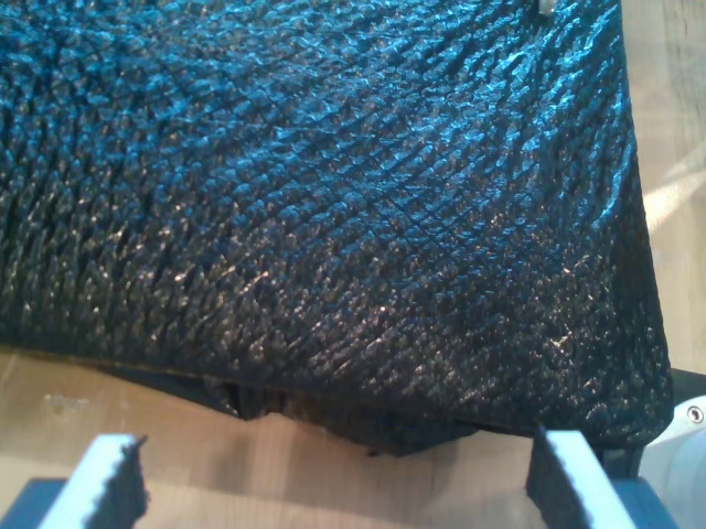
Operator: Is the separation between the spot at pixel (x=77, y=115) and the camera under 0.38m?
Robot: Yes.
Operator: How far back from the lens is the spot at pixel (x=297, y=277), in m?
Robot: 0.233m.
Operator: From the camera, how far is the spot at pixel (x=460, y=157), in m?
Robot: 0.271m.
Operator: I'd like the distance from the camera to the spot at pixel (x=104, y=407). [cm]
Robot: 30.0cm.
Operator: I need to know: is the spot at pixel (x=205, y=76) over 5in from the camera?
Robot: Yes.
